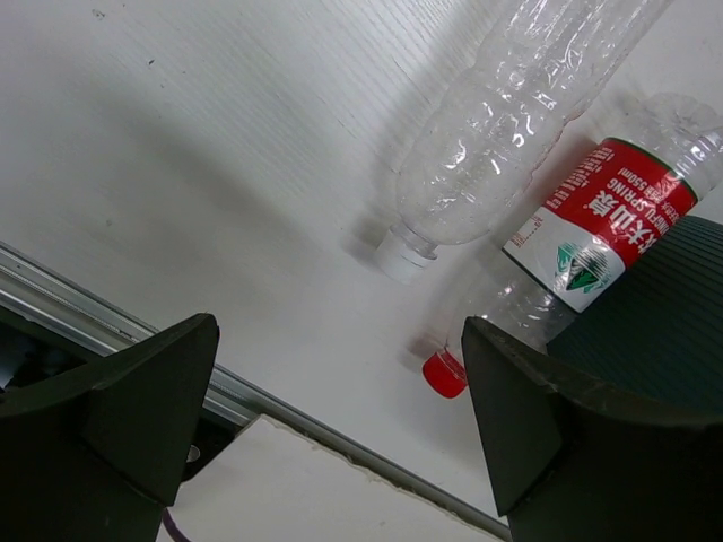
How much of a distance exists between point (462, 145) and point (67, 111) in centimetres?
20.4

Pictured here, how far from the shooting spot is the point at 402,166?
25.9 cm

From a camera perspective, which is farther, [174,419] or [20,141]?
[20,141]

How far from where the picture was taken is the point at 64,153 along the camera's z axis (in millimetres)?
229

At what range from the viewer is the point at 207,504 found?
375 mm

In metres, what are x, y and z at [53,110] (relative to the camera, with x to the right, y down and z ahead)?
(-0.149, -0.083, 0.219)

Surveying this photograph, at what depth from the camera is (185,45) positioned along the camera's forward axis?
0.216m

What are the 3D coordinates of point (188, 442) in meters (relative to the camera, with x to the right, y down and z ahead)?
(-0.048, 0.048, 0.128)

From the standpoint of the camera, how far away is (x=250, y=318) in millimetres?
299

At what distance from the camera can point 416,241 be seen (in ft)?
0.817

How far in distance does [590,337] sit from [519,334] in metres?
0.067

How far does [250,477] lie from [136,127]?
283 millimetres

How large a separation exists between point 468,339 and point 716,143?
0.203 metres

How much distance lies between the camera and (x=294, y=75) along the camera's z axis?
231 mm

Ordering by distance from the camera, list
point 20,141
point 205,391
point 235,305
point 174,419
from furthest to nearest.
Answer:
point 235,305
point 20,141
point 205,391
point 174,419

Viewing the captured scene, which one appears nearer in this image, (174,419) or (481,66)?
(174,419)

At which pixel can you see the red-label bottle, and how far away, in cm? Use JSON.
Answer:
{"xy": [588, 220], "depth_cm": 24.9}

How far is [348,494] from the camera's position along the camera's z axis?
401 millimetres

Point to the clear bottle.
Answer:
[510, 125]
